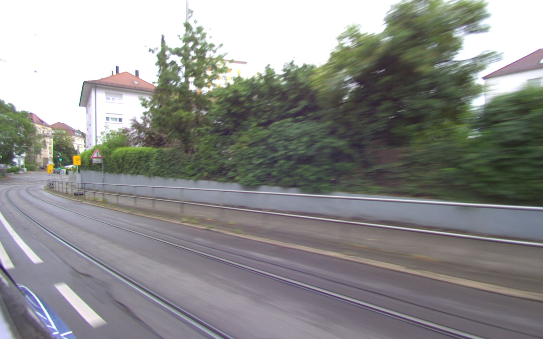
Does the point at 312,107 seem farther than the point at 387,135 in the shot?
Yes

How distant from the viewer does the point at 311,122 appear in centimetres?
893

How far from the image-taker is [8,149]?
6138 cm

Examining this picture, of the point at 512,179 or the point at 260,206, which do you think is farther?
the point at 260,206

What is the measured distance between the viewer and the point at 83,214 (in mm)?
10419

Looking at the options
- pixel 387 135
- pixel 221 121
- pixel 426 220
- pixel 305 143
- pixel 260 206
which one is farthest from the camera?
pixel 221 121

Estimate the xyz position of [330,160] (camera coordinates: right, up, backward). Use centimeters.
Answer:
(183, 24, -817)

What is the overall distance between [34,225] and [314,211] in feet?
27.2

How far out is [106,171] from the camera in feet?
71.1

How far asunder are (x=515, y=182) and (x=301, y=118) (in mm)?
5926

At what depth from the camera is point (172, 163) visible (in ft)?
47.0

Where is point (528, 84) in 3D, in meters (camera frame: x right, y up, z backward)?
(5.57, 1.73, -6.02)

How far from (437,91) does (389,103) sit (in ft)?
4.07

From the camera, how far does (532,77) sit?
20.4 ft

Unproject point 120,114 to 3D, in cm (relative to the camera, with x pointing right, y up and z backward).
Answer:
(-2098, 752, -4027)

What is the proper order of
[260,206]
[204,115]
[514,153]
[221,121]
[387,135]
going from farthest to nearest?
1. [221,121]
2. [204,115]
3. [260,206]
4. [387,135]
5. [514,153]

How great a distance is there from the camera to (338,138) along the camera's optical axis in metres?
7.96

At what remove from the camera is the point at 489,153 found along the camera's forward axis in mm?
5723

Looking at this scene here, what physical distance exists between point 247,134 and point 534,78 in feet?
26.0

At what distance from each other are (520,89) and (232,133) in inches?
331

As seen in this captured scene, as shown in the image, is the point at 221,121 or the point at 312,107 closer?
the point at 312,107

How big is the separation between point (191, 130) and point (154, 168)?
3.32 m

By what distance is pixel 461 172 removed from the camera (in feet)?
19.9
